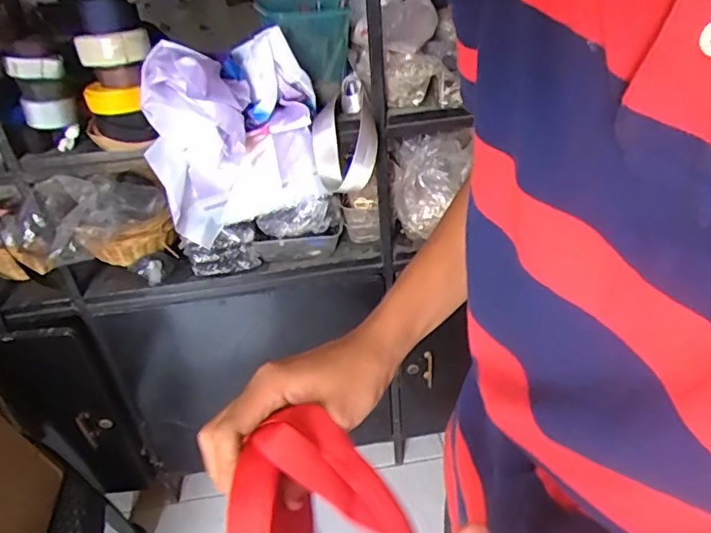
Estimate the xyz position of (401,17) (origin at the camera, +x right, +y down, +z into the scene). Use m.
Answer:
(0.071, -0.385, 0.863)

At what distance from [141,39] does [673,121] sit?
809 mm

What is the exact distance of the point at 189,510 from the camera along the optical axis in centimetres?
137.2

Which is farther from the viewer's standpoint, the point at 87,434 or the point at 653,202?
the point at 87,434

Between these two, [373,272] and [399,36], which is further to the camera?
[373,272]

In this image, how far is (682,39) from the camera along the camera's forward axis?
178 millimetres

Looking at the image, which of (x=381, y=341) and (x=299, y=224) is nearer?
(x=381, y=341)

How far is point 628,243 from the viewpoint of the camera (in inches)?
9.04

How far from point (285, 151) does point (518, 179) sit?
2.111ft

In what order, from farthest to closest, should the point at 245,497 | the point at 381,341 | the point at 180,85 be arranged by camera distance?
the point at 180,85, the point at 381,341, the point at 245,497

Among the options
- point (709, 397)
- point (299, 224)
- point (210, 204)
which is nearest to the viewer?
point (709, 397)

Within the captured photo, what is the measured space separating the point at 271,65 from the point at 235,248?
0.34 meters

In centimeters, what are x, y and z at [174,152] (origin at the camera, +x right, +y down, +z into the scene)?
(-27.4, -17.2, 84.6)

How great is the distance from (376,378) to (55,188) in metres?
0.71

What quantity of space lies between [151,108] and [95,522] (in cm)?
75.7

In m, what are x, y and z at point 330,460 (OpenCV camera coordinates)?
(-0.014, 0.109, 0.314)

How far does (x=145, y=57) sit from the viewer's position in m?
0.81

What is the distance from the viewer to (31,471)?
1007mm

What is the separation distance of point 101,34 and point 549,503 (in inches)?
32.55

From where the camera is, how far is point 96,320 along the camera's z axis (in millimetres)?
1021

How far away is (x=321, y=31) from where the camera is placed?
2.852 feet

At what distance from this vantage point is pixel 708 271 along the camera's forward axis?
0.20 meters

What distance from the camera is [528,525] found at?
0.33 m
